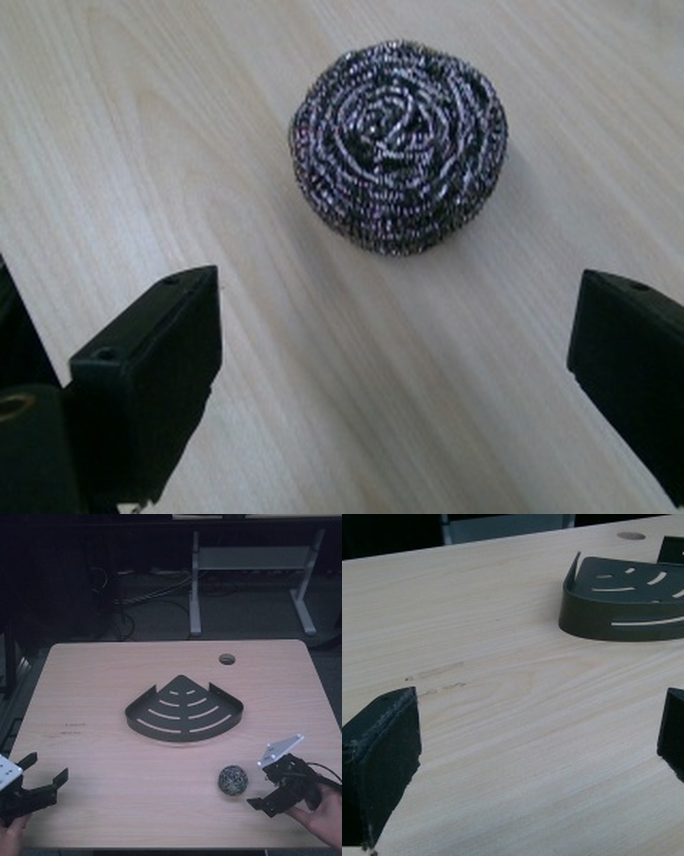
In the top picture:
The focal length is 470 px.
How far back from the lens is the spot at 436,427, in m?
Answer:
About 0.142 meters from the camera.
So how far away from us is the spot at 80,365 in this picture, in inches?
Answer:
Estimated at 2.5 inches.
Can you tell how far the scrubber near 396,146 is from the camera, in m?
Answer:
Around 0.120 meters.
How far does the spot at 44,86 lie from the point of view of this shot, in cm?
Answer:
Depth: 17.2 centimeters.
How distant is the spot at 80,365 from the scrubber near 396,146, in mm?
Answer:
~87 millimeters
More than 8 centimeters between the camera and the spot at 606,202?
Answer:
Yes.
